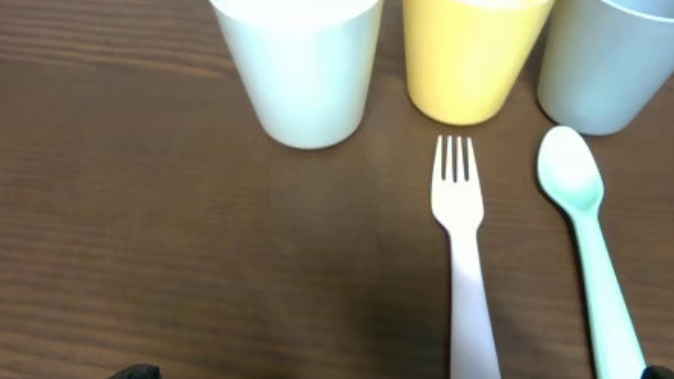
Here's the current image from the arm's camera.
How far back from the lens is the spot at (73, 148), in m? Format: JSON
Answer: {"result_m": 0.276}
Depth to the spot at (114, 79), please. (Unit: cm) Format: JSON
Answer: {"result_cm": 30.8}
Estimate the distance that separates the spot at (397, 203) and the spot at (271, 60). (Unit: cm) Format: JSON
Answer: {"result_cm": 9.0}
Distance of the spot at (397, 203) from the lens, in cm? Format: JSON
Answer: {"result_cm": 24.8}
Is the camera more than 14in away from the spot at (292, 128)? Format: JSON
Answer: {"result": false}
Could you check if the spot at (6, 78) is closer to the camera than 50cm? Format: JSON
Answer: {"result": true}
